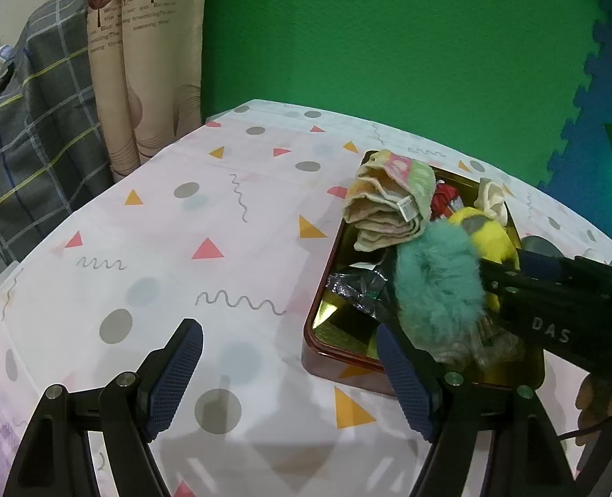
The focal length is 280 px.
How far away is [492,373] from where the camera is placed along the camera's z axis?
0.146 metres

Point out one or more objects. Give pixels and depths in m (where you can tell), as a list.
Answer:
- crinkled silver wrapper [353, 285]: 0.174 m
- patterned bench [166, 232]: 0.250 m
- toy [488, 232]: 0.165 m
- gold tin tray [327, 330]
- teal fluffy scrunchie [438, 295]: 0.153 m

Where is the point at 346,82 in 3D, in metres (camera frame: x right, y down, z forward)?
(0.080, -0.313, 0.449)

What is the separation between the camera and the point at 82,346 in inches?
6.25

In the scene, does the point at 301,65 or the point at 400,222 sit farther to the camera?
the point at 301,65

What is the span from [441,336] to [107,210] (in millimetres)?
354

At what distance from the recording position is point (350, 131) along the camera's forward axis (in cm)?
42.9

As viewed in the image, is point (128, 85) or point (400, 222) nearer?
point (400, 222)

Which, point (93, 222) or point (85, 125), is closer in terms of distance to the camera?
point (93, 222)

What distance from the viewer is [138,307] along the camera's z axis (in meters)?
0.191

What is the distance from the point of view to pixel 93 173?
54.6 cm

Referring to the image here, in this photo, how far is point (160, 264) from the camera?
0.222 metres

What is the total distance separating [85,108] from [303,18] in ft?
1.834

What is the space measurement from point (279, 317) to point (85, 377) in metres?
0.166

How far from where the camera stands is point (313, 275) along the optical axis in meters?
0.230

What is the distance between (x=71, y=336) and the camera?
0.530 ft

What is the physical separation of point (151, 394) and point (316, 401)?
0.127m

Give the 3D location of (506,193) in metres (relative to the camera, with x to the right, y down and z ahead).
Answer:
(0.325, -0.089, 0.354)
